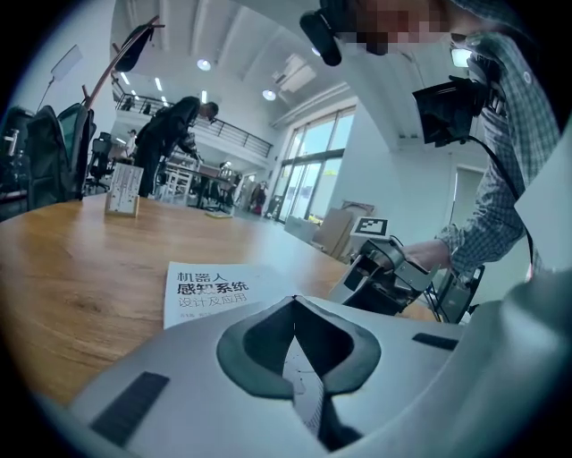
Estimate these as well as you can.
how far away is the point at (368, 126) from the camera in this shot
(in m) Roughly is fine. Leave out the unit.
2.5
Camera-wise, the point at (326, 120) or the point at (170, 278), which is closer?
point at (170, 278)
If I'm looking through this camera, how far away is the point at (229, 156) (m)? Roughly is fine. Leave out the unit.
5.0
